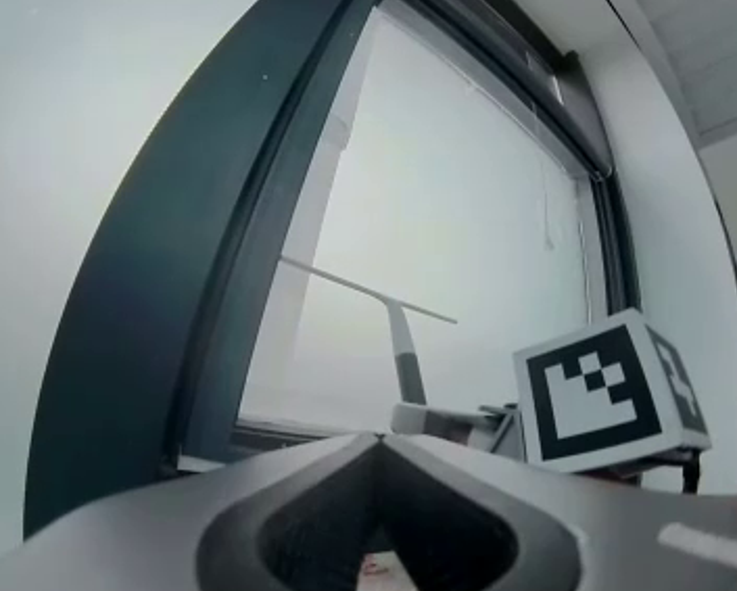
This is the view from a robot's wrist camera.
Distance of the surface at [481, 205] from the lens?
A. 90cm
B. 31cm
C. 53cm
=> C
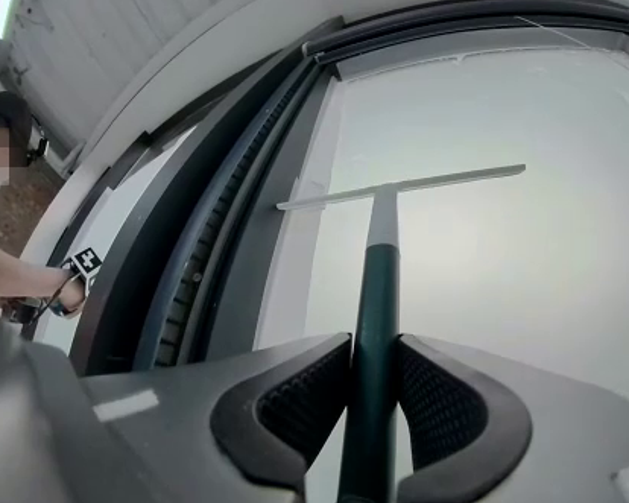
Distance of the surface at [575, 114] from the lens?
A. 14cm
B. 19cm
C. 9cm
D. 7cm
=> A
